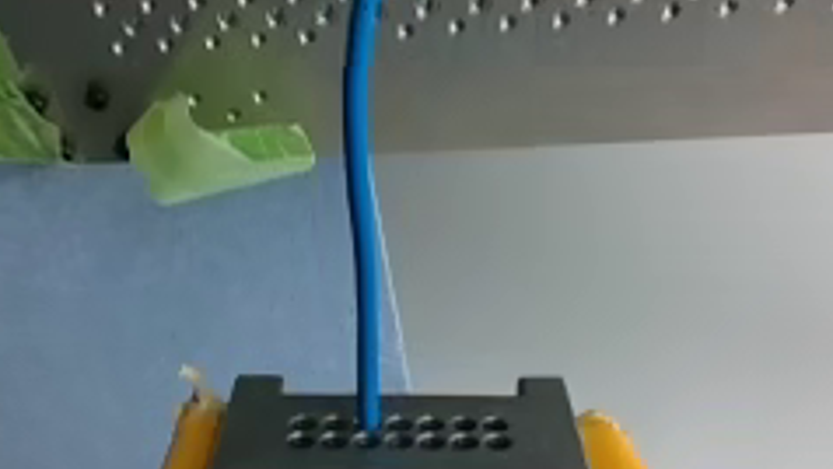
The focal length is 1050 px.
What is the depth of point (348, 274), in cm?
56.4
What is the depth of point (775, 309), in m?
0.604
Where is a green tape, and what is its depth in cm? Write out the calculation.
Location: (194, 162)
Edge pixels: (135, 160), (274, 126)
Apparent size = √((274 − 135)² + (160 − 126)²) = 143 px
Real size ≈ 6.5 cm
Depth = focal length × real size ÷ apparent size = 1050 × 6.5 ÷ 143 = 47.7 cm
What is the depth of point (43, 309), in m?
0.609
